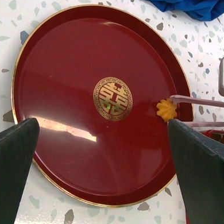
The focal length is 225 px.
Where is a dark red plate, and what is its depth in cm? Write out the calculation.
Position in the image: (70, 64)
Edges: (80, 200), (115, 8)
Apparent size = sqrt((115 - 80)^2 + (200 - 8)^2) = 195 px
Actual size ≈ 29.3 cm
Distance = focal length * actual size / apparent size = 225 * 29.3 / 195 = 33.8 cm
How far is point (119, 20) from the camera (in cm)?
39.4
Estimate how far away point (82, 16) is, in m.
0.361
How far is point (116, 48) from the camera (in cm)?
38.4
